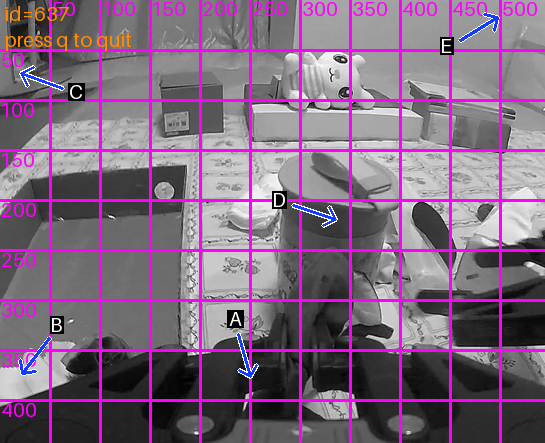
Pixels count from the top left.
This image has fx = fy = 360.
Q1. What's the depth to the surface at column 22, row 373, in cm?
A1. 21.6

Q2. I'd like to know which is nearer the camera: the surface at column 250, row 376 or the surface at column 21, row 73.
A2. surface at column 250, row 376

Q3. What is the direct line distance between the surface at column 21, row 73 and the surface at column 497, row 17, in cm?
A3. 253.2

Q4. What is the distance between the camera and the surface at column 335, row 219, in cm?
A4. 23.5

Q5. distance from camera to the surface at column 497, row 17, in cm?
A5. 140.1

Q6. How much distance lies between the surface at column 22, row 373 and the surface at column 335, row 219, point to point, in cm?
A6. 27.2

